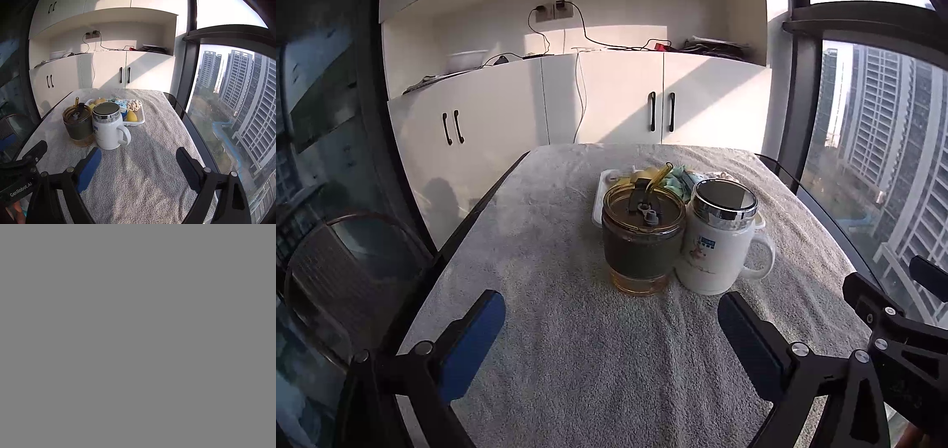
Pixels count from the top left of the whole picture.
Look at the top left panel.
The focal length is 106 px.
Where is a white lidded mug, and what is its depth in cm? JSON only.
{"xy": [108, 127], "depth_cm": 25.8}
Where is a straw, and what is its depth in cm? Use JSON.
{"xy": [77, 101], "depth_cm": 23.6}
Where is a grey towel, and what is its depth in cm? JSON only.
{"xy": [146, 172], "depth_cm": 25.1}
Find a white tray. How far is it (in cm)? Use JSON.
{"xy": [140, 120], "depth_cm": 40.4}
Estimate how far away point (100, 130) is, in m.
0.259
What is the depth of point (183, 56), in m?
0.702
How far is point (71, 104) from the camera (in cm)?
52.1
